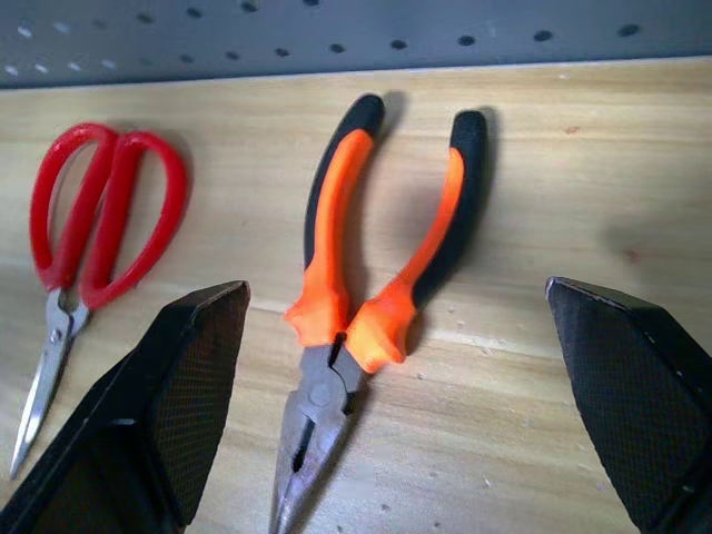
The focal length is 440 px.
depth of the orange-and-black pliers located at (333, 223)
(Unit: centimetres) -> Approx. 15.6 cm
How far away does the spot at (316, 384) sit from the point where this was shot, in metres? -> Approx. 0.145 m
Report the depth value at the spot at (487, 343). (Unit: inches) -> Approx. 5.5 in
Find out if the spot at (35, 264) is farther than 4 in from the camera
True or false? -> True
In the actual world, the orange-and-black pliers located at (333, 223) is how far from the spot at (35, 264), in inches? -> Approx. 6.3 in
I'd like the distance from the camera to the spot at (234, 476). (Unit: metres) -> Approx. 0.162 m
